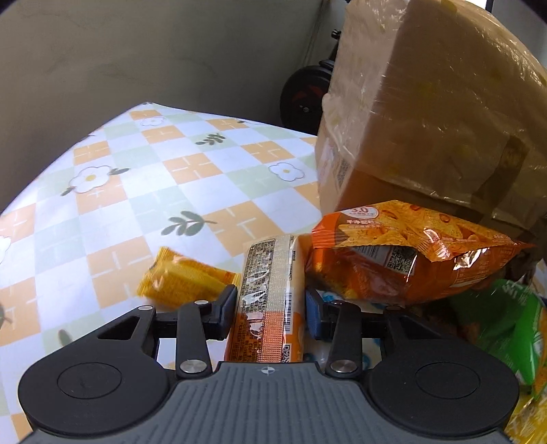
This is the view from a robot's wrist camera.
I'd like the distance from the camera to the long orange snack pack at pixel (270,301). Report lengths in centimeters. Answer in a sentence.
The estimated depth of the long orange snack pack at pixel (270,301) from the camera is 11.4 centimeters.
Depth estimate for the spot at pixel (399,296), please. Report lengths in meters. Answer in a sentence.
The spot at pixel (399,296) is at a depth of 0.120 meters.
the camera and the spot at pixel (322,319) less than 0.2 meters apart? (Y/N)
Y
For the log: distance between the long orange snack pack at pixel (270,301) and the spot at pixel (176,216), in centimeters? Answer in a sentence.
The distance separating the long orange snack pack at pixel (270,301) and the spot at pixel (176,216) is roughly 14.5 centimeters.
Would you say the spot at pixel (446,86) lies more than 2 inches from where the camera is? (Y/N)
Y
